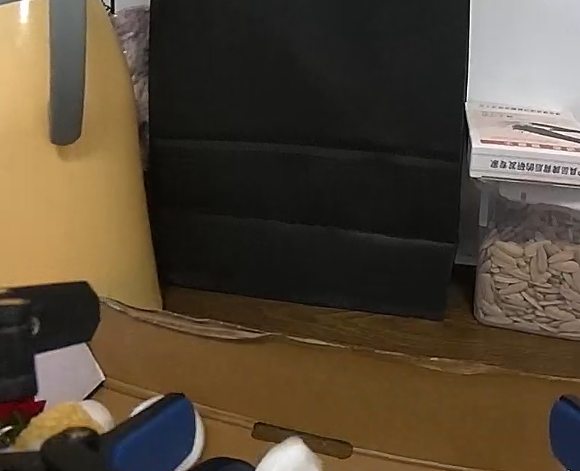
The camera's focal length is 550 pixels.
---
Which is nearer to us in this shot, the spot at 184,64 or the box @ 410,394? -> The box @ 410,394, it seems.
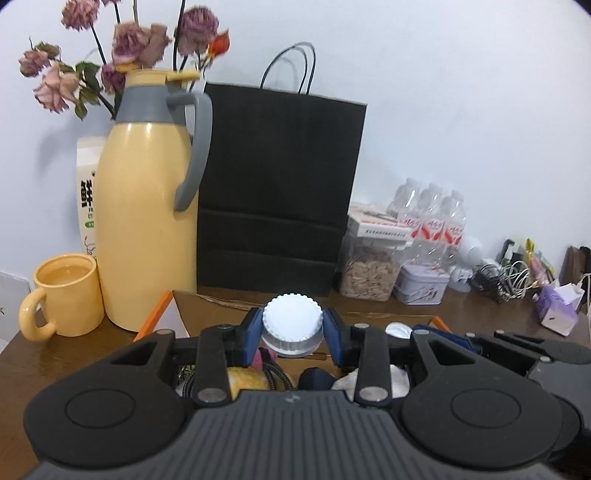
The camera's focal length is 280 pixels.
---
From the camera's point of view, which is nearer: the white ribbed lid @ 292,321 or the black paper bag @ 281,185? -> The nearer one is the white ribbed lid.
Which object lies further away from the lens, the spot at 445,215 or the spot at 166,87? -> The spot at 445,215, by depth.
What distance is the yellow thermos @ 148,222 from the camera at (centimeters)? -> Roughly 26.5 centimeters from the viewpoint.
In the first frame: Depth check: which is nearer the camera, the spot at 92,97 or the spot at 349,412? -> The spot at 349,412 is the nearer one.
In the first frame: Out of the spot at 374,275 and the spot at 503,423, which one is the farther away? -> Farther: the spot at 374,275
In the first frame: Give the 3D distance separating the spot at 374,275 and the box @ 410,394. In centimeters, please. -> It comes to 16.8 centimeters.
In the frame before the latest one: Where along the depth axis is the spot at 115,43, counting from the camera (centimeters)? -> Around 35.0 centimeters.
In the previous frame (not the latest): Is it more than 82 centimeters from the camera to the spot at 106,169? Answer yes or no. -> no
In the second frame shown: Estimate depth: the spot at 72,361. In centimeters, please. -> Close to 22.1 centimeters.
